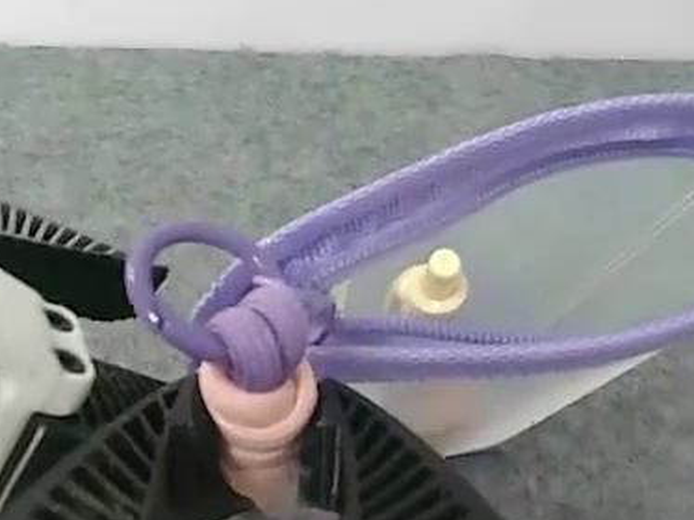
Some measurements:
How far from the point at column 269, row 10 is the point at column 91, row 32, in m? It comes to 0.114 m.
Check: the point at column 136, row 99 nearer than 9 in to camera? no
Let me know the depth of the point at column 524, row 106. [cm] Close to 44.7 cm.
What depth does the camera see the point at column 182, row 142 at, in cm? Around 43.7 cm.
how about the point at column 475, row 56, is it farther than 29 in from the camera no
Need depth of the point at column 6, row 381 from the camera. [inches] The camera is 5.0 in from the point at column 6, row 381.
